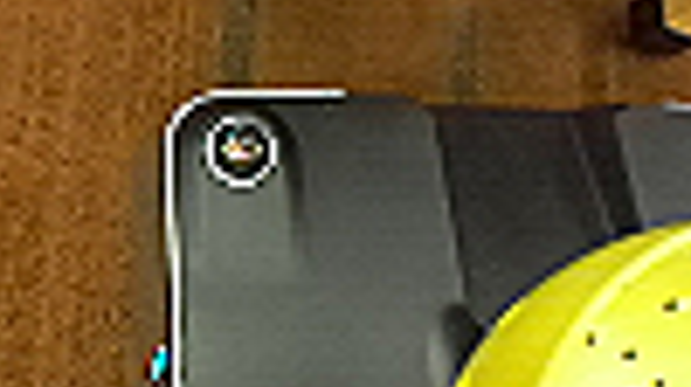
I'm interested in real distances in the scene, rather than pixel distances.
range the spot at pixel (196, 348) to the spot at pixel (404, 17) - 63 centimeters
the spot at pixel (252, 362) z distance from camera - 43 centimeters
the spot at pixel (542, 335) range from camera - 15 centimeters
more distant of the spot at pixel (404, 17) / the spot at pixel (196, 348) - the spot at pixel (404, 17)
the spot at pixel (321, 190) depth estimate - 49 centimeters
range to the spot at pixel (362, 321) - 46 centimeters
